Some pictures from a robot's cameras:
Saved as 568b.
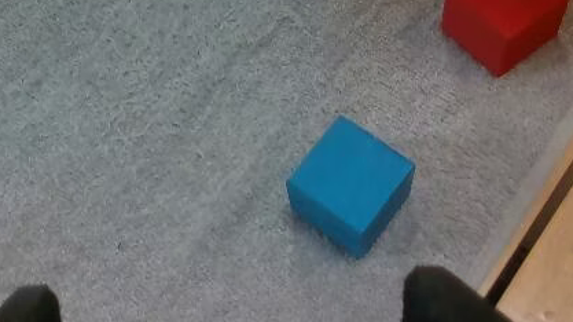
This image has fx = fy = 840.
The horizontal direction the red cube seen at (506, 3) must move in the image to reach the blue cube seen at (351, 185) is left.
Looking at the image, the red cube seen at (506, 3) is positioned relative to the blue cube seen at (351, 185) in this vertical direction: up.
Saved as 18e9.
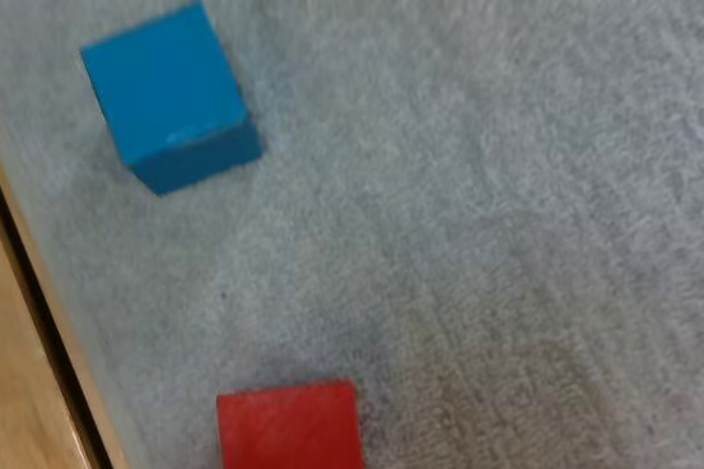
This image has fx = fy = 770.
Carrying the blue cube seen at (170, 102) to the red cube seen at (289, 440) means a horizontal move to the right in the frame.
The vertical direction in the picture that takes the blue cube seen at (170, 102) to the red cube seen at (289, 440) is down.
